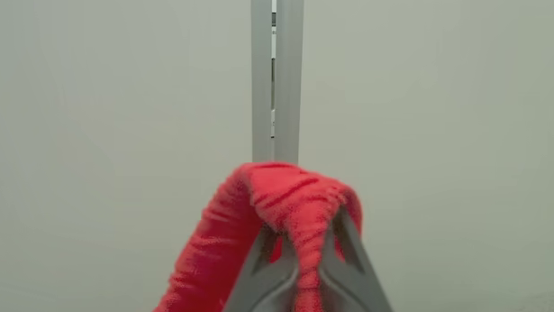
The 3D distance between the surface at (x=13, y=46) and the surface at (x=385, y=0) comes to 50.2 centimetres.
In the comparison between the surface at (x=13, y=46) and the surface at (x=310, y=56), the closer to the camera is the surface at (x=13, y=46).
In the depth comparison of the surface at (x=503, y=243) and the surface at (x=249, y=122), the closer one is the surface at (x=249, y=122).
